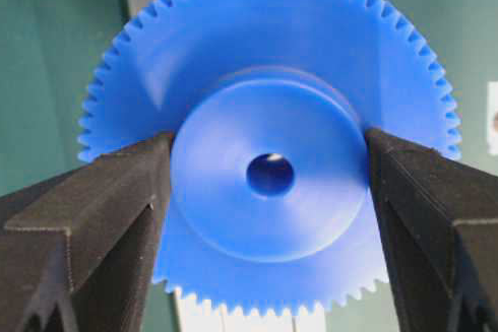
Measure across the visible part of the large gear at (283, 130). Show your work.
Real span ≈ 7.3 cm
Endpoints: (172, 199), (426, 44)
Apparent span = √((426 − 172)² + (199 − 44)²) = 298 px
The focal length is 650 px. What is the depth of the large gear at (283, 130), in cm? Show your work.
Distance = focal length × real span ÷ apparent span = 650 × 7.3 ÷ 298 = 15.9 cm
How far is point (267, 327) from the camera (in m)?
0.295
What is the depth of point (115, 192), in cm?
12.2
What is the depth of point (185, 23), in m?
0.155
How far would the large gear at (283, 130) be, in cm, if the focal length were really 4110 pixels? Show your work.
Distance = focal length × real span ÷ apparent span = 4110 × 7.3 ÷ 298 = 100.7 cm
